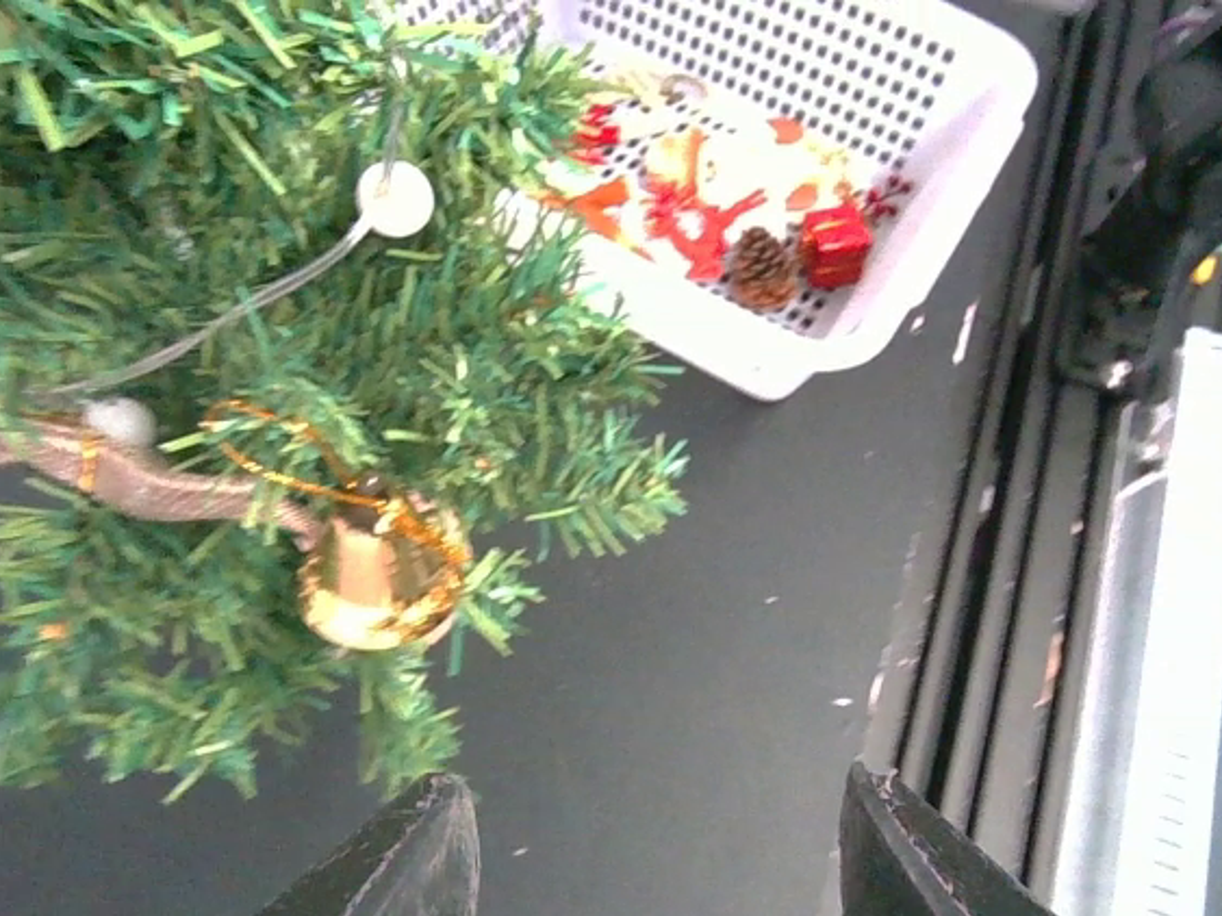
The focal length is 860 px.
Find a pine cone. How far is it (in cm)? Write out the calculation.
Position in the image: (765, 265)
Opposite edges: (732, 270), (795, 270)
Span in pixels = 795 - 732 = 63 px
Real span ≈ 3.7 cm
Depth = focal length · real span / span in pixels = 860 · 3.7 / 63 = 50.5 cm
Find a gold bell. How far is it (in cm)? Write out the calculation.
Position in the image: (383, 574)
Opposite edges: (351, 648), (420, 503)
Span in pixels = √((420 - 351)² + (648 - 503)²) = 161 px
Real span ≈ 3.5 cm
Depth = focal length · real span / span in pixels = 860 · 3.5 / 161 = 18.7 cm
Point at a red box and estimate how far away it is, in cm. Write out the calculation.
Position in the image: (836, 237)
Opposite edges: (836, 207), (836, 287)
Span in pixels = 287 - 207 = 80 px
Real span ≈ 4.6 cm
Depth = focal length · real span / span in pixels = 860 · 4.6 / 80 = 49.4 cm
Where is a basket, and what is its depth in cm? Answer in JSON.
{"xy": [923, 87], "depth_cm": 51.3}
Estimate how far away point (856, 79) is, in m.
0.530
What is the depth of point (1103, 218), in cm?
55.2
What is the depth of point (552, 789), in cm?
40.1
